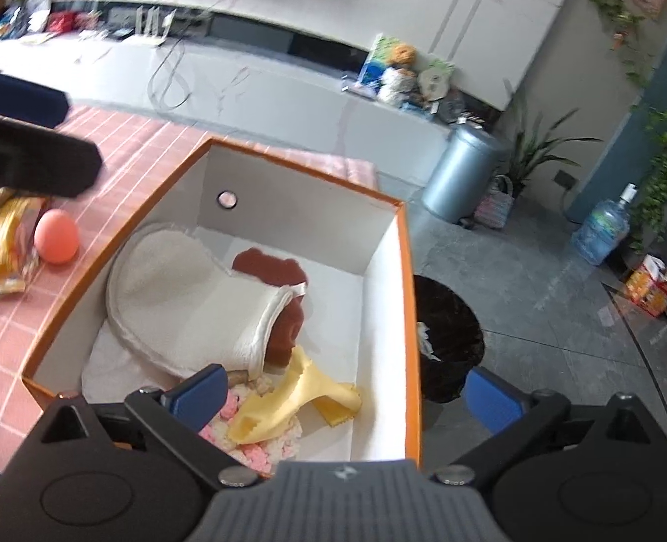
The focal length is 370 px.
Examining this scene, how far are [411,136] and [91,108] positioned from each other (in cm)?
130.3

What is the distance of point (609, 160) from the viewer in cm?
171.9

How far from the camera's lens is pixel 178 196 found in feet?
1.01

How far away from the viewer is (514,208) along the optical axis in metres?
1.96

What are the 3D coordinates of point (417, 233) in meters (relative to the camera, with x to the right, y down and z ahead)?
(0.322, -0.145, 1.396)

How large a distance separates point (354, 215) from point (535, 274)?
143.8cm

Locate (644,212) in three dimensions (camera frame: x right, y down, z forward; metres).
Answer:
(2.008, -0.398, 1.752)

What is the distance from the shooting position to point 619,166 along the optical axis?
5.652ft

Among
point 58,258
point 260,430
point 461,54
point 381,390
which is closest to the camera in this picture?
point 260,430

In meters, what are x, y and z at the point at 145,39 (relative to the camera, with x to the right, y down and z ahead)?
(-0.868, -1.057, 1.286)

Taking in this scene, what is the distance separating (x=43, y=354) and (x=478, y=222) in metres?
1.73

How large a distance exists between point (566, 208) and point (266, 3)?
207.4 cm

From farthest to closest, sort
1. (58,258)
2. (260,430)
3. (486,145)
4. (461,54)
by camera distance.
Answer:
1. (461,54)
2. (486,145)
3. (58,258)
4. (260,430)

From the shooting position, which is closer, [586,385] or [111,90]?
[586,385]

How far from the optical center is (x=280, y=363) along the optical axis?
28.1 cm

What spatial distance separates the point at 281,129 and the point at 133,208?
4.114 feet

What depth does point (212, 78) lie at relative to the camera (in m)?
1.36

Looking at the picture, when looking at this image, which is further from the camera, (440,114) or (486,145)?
(440,114)

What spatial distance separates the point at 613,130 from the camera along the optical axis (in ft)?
5.26

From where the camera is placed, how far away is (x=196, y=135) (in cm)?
57.0

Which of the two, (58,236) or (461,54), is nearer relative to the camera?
(58,236)

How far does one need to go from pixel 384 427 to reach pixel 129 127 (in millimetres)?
597

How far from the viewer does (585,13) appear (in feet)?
3.96
